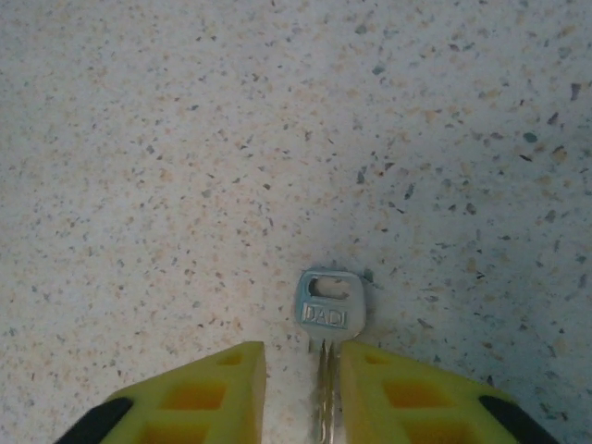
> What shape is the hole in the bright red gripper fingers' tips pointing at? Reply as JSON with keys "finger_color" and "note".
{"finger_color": "yellow", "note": "The gripper fingers are yellow, not bright red, and no hole is seen at their tips."}
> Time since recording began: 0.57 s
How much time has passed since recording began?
0.57 s
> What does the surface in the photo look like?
It is a pale, speckled surface with small dark and tan flecks.
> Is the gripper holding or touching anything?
The gripper's fingers are on either side of a key's blade, but it isn't clear that they are touching it.
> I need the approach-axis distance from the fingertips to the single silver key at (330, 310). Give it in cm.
2.3 centimeters.
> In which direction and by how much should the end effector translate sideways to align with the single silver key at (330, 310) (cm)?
0.9 centimeters to the right.
